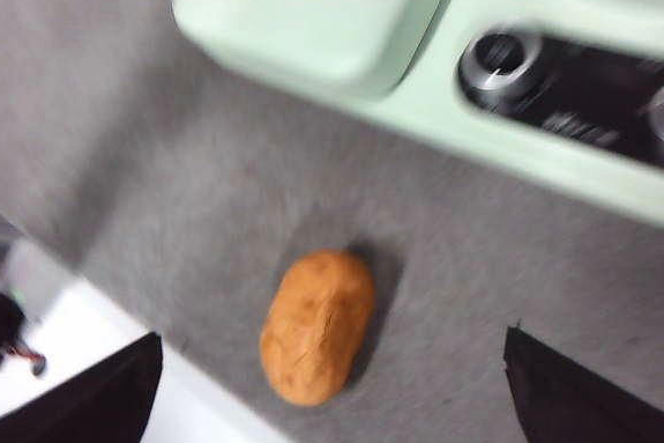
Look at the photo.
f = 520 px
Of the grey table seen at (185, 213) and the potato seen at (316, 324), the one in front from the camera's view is the potato.
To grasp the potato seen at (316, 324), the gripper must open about 58 mm.
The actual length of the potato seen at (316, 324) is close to 93 mm.
